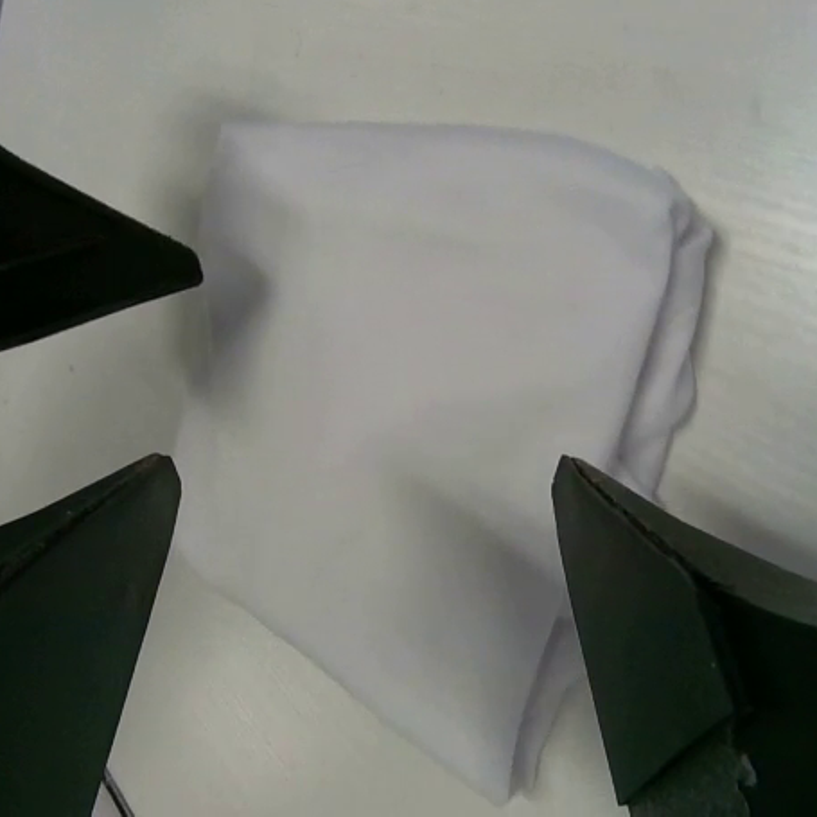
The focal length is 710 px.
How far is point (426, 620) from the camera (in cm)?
27.3
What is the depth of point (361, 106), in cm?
29.7
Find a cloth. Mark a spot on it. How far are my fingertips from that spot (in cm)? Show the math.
Where the fingertips would meet: pixel (363, 475), depth: about 14.9 cm
Cloth: pixel (451, 309), depth: about 25.7 cm
Ahead = object depth - fingertip depth = 25.7 - 14.9 = 10.8 cm
Right of the fingertips: about 2.7 cm
Down from the fingertips: about -4.8 cm
Distance = sqrt(ahead^2 + right^2 + down^2) = sqrt(10.8^2 + 2.7^2 + (-4.8)^2) = 12.1 cm
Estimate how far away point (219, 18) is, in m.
0.366
